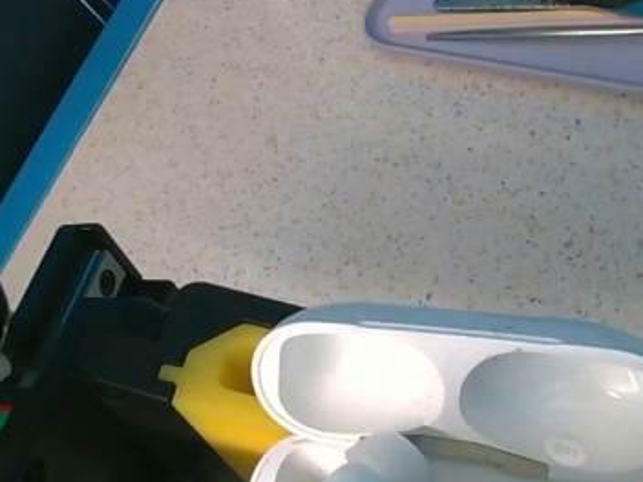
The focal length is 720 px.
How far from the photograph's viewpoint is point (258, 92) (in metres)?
0.603

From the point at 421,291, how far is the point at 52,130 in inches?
17.68

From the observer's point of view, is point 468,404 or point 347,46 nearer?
point 468,404

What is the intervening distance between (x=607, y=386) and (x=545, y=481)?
0.71 inches

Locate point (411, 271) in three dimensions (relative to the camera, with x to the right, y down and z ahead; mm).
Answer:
(57, 20, 467)

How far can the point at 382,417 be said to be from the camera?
10.7cm

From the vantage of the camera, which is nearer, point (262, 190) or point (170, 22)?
point (262, 190)

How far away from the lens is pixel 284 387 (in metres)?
0.107

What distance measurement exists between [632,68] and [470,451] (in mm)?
421

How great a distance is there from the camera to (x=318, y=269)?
0.496 m

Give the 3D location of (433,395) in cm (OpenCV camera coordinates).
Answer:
(1.6, 2.2, 10.3)

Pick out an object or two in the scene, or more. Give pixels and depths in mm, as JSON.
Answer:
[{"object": "case", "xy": [523, 439], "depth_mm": 101}]

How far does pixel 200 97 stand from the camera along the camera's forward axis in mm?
632

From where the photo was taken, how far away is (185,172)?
23.42 inches

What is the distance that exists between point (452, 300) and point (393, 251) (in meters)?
0.055

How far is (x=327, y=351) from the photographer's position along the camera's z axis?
0.106 metres

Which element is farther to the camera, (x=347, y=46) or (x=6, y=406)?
(x=347, y=46)

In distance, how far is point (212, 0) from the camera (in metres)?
0.688
